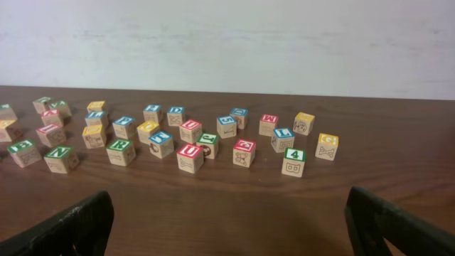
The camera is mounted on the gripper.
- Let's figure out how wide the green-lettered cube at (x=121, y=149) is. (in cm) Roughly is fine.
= 4
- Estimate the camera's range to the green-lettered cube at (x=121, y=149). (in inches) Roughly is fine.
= 14
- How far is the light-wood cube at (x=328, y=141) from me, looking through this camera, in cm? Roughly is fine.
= 37
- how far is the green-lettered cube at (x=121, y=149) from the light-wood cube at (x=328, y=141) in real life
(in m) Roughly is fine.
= 0.33
